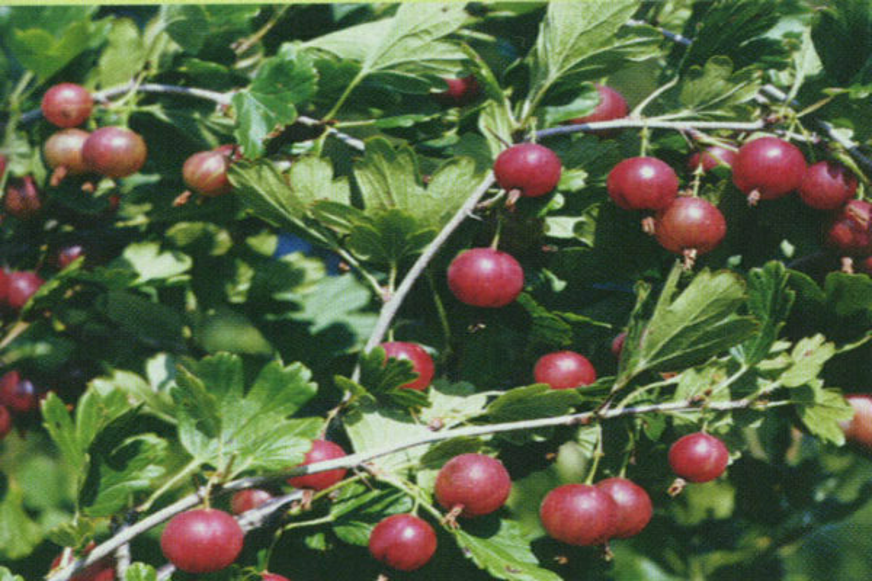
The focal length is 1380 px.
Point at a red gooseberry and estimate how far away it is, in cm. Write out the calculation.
Pixel: (403, 542)
Opposite edges: (369, 539), (435, 543)
Apparent size = sqrt((435 - 369)^2 + (543 - 539)^2) = 66 px
Actual size: about 1.5 cm
Distance = focal length * actual size / apparent size = 1380 * 1.5 / 66 = 31.4 cm
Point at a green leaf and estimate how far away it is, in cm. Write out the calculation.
Pixel: (689, 324)
Opposite edges: (618, 372), (744, 288)
Apparent size = sqrt((744 - 618)^2 + (372 - 288)^2) = 151 px
Actual size: about 3.4 cm
Distance = focal length * actual size / apparent size = 1380 * 3.4 / 151 = 31.1 cm
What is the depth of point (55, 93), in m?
0.372
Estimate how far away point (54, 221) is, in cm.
39.4
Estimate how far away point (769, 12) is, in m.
0.336
